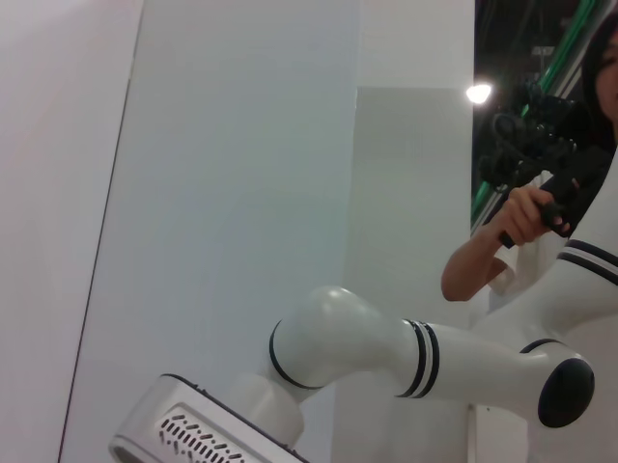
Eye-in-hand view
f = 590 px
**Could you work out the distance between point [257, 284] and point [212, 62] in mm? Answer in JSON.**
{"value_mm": 401}

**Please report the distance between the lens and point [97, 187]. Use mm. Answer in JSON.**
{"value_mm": 926}

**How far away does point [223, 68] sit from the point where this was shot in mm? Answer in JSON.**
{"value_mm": 1030}

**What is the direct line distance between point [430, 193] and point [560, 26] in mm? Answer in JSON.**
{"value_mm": 3118}

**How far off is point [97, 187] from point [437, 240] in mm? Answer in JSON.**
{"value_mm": 1261}

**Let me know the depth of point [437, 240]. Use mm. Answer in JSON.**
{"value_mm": 1925}

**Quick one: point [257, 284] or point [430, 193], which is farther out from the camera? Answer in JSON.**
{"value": "point [430, 193]"}

